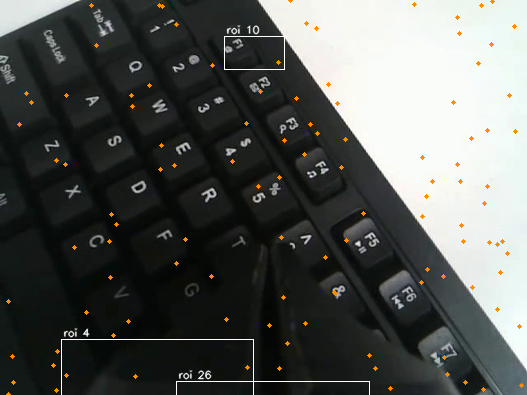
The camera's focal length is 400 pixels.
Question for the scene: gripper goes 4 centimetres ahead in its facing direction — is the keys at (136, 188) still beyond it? No.
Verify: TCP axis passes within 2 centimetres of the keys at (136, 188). No.
